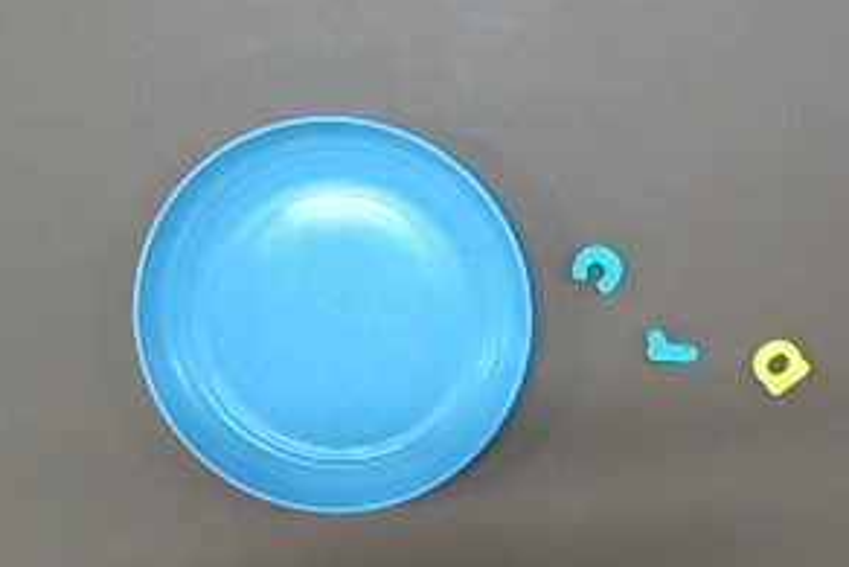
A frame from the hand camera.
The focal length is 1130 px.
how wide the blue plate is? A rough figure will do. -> The physical width of the blue plate comes out to 20 cm.
